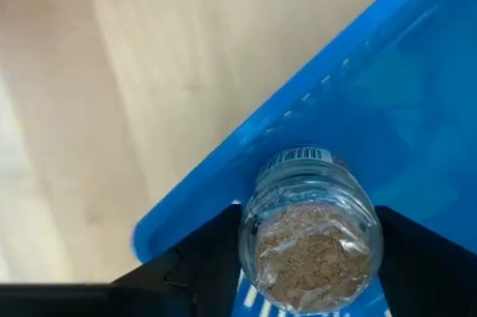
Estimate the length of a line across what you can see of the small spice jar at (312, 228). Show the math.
Physical span ≈ 3.8 cm
Edges: (247, 276), (363, 192)
Span in the image = sqrt((363 - 247)^2 + (276 - 192)^2) = 143 px
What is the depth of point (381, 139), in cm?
13.3
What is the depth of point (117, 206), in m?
0.15
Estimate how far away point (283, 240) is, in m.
0.08
